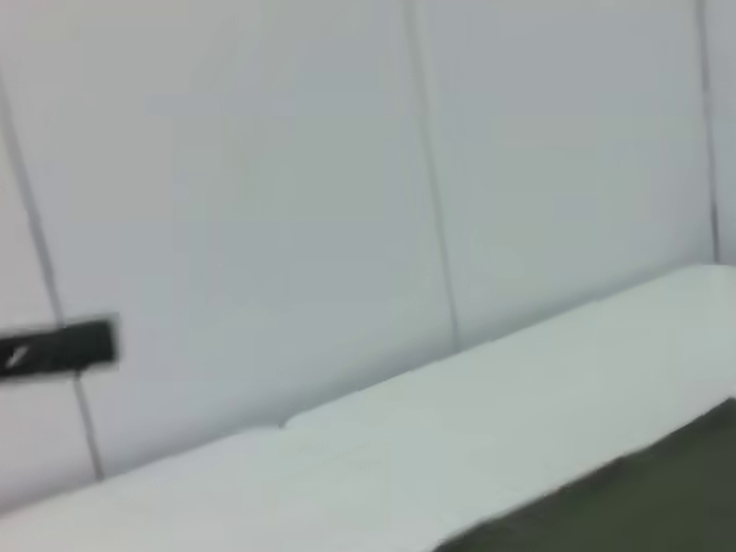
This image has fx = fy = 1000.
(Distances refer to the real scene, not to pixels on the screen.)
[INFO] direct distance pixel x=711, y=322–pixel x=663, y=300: 9.5 centimetres
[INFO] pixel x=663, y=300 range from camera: 106.9 centimetres
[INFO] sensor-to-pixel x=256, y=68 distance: 88.1 centimetres
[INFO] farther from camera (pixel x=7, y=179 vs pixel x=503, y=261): Pixel x=503, y=261
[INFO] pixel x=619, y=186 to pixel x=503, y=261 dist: 17.4 centimetres
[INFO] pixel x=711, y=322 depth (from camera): 97.8 centimetres
